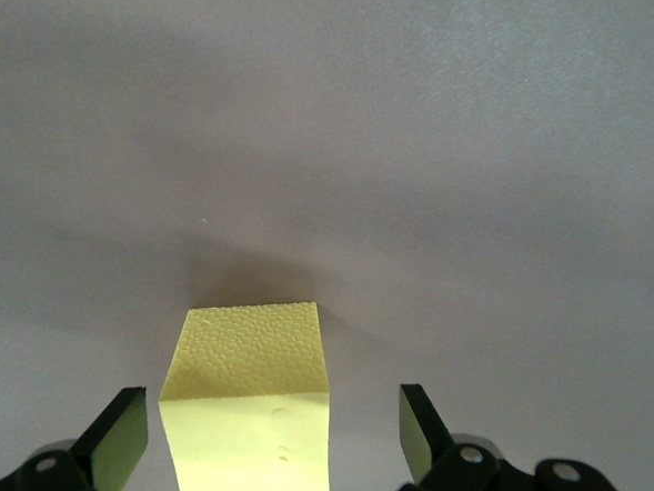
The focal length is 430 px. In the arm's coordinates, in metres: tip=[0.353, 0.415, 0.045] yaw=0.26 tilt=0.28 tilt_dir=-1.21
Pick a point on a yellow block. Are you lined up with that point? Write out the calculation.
Yellow block: at (245, 389)
Going straight down, the gripper lands at: (273, 392)
Error right in the image ≈ -0.009 m
Error up in the image ≈ 0.012 m
Image right, in the arm's axes = (cos(yaw), sin(yaw)) = (cos(0.26), sin(0.26)) = (0.966, 0.257)
Image up, in the arm's axes = (-sin(yaw), cos(yaw)) = (-0.257, 0.966)
Move = error right · image right + error up · image up = -0.009 · (0.966, 0.257) + 0.012 · (-0.257, 0.966) = (-0.012, 0.009) m
Target = tip + move = (0.353, 0.415) + (-0.012, 0.009) = (0.341, 0.424) m
Distance to move = √((-0.012)² + 0.009²) = 0.015 m
Lined up (within 0.02 m)? 0.015 < 0.02, so yes
